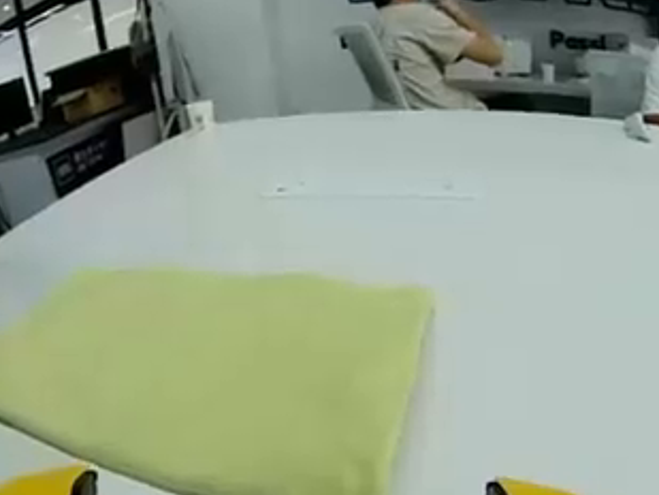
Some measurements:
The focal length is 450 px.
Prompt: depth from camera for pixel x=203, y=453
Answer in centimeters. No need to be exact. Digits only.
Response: 23

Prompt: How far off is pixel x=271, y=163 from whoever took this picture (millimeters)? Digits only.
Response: 778

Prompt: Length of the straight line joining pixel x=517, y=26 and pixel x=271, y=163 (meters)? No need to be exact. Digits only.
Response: 2.30

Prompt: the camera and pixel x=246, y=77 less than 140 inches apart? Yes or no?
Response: yes

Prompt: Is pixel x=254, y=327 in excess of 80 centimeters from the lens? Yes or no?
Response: no

